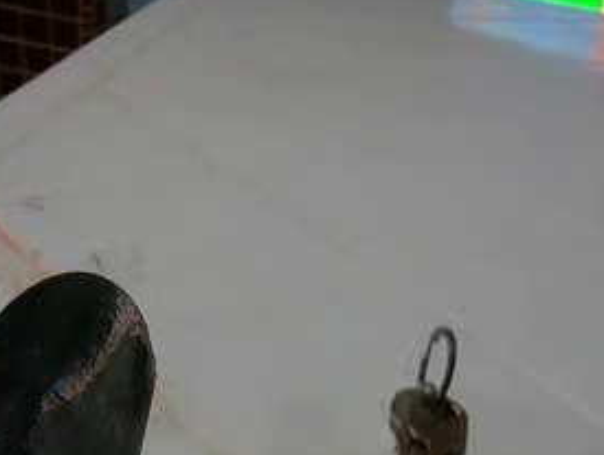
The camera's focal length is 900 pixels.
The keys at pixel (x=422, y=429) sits 27.4 centimetres from the camera.
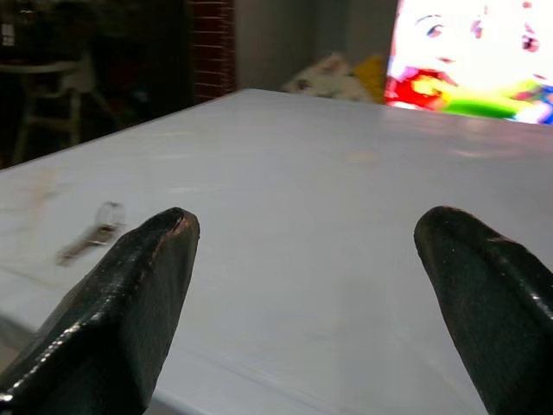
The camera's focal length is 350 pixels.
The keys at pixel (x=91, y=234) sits 30.9 centimetres from the camera.
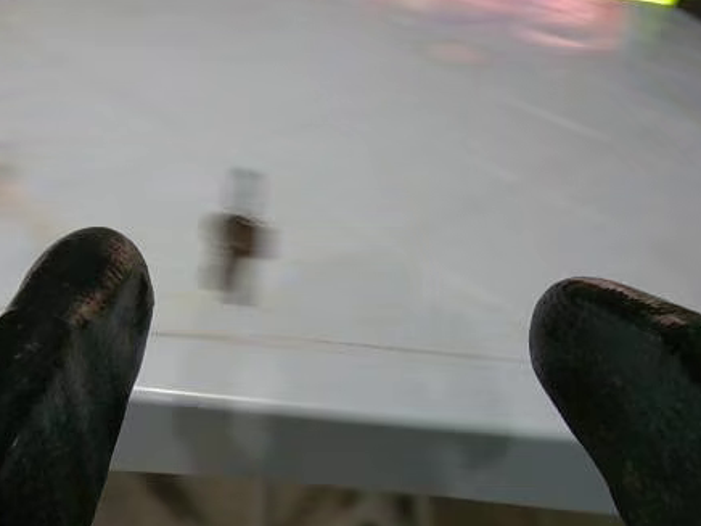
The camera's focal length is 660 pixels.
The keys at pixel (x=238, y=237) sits 28.9 centimetres from the camera.
